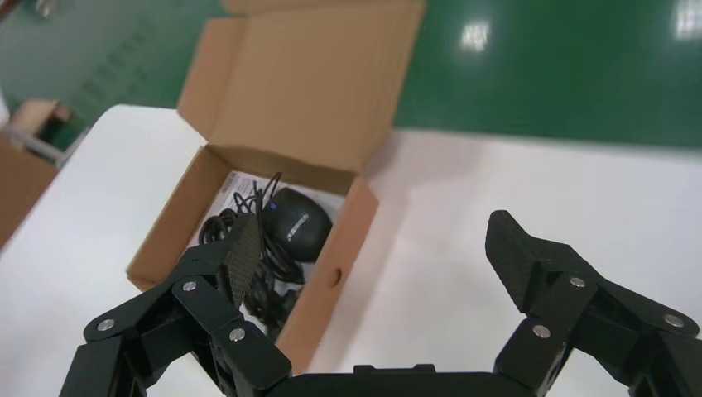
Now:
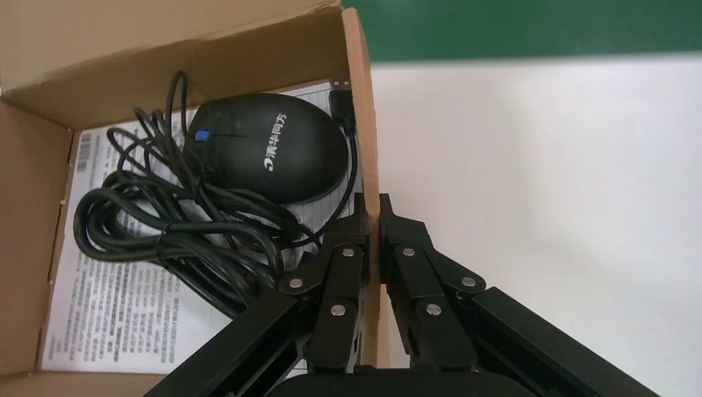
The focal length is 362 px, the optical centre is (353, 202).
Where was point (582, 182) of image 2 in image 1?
[580, 234]
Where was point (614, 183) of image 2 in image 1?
[608, 238]
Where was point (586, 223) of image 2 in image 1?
hidden
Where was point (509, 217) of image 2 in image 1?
hidden
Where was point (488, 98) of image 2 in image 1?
[510, 155]
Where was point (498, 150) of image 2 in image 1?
[513, 199]
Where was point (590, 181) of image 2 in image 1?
[588, 234]
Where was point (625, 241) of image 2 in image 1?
hidden
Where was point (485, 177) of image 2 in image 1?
hidden
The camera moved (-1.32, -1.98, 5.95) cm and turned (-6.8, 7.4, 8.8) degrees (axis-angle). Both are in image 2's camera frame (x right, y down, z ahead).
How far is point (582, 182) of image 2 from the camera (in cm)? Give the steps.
In image 1: (580, 234)
Lens distortion: small
Corrected for the turn = (580, 234) rotated by (6.8, -7.4, -8.8) degrees = (519, 161)
Disparity in x = 519 - 582 = -63 px
Pixels from centre = 519 - 353 = 166 px
Depth = (focal length * move right - pixels from centre * move ahead) / disparity = (362 * (-1.32) - 166 * 5.95) / (-63) = (-477.84 - 987.7) / (-63) = -1465.54 / (-63) = 23.3 cm
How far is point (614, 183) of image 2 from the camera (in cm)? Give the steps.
In image 1: (608, 238)
Lens distortion: small
Corrected for the turn = (608, 238) rotated by (6.8, -7.4, -8.8) degrees = (543, 161)
Disparity in x = 543 - 614 = -71 px
Pixels from centre = 543 - 353 = 190 px
Depth = (focal length * move right - pixels from centre * move ahead) / disparity = (362 * (-1.32) - 190 * 5.95) / (-71) = (-477.84 - 1130.5) / (-71) = -1608.34 / (-71) = 22.7 cm
